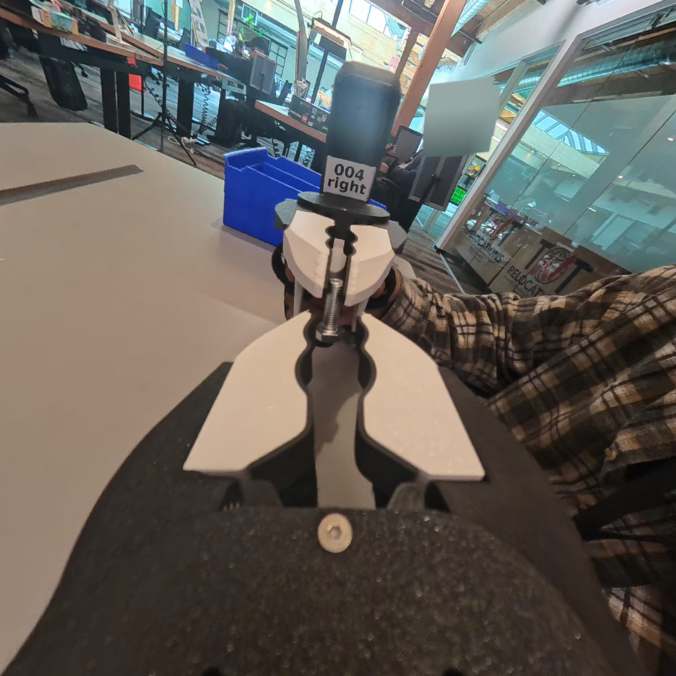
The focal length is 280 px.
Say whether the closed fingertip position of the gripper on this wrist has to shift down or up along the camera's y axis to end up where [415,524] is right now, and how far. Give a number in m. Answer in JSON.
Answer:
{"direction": "down", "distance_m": 0.043}

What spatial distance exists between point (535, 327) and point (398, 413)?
387 mm

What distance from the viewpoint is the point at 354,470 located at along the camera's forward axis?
23.4cm

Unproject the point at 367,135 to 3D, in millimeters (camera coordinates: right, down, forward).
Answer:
(21, -146, 204)

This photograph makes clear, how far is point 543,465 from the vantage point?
1.059 feet

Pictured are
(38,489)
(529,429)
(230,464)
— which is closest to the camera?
(230,464)

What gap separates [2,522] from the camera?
0.454ft

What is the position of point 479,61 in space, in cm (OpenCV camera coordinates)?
(237.7, -465.7, 478.2)

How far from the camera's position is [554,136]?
294.8 cm

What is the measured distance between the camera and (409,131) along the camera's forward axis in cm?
257.0

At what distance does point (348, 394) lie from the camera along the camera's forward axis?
11.68 inches

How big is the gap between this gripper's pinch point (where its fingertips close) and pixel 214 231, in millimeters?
392

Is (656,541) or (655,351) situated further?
(655,351)

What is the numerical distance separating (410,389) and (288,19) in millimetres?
7451

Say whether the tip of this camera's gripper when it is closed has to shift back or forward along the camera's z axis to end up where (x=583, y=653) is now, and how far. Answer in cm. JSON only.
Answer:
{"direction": "back", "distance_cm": 10.6}

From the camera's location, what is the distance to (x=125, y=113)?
2.546m

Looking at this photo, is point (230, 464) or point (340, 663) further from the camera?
point (230, 464)

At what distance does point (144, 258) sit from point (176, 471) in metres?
0.350

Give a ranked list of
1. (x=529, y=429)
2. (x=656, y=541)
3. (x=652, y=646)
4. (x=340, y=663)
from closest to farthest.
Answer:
1. (x=340, y=663)
2. (x=652, y=646)
3. (x=656, y=541)
4. (x=529, y=429)

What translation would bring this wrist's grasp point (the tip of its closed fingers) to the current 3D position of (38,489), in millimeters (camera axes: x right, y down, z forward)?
(-160, 91, 8)

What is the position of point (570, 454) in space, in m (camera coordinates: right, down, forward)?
(0.251, 0.126, 0.306)

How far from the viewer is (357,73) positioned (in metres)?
0.179

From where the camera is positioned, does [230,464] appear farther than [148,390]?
No

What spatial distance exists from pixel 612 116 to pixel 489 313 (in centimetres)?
353.1

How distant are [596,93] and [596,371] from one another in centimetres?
392.7

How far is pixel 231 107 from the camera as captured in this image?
3.380 meters

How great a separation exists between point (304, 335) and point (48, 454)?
0.178 metres
